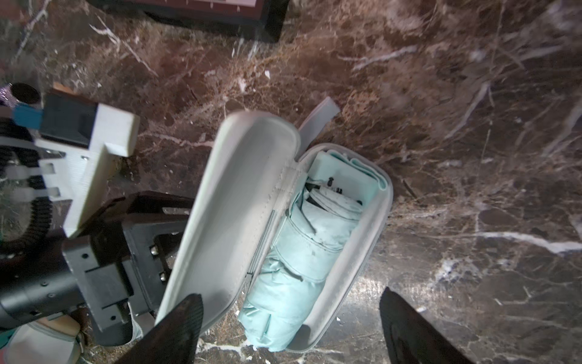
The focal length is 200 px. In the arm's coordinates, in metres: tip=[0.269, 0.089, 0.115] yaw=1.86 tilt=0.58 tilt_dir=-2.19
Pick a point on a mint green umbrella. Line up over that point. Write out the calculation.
Mint green umbrella: at (299, 252)
Going straight down, the gripper lands at: (320, 259)
Gap right in the picture ≈ -0.013 m
Gap up in the picture ≈ 0.005 m
Picture right, in the arm's axes = (cos(yaw), sin(yaw)) = (cos(1.86), sin(1.86)) = (-0.285, 0.958)
Picture up, in the arm's axes = (-sin(yaw), cos(yaw)) = (-0.958, -0.285)
Move = gap right × picture right + gap up × picture up = -0.013 × (-0.285, 0.958) + 0.005 × (-0.958, -0.285) = (-0.001, -0.014) m
Goal = tip + move = (0.269, 0.089) + (-0.001, -0.014) = (0.268, 0.075) m
Distance to move = √((-0.001)² + (-0.014)²) = 0.014 m
Lined up before moving (within 0.02 m)? 0.014 < 0.02, so yes
